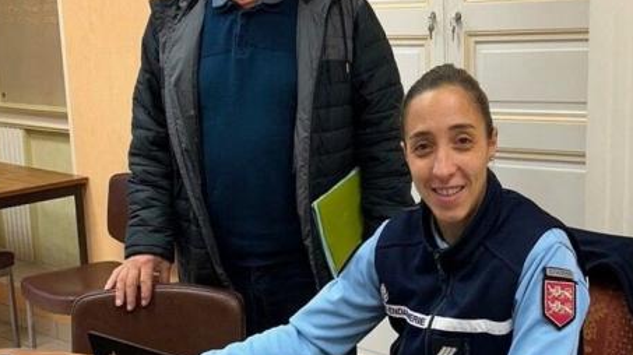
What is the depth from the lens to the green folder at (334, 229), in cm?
152.9
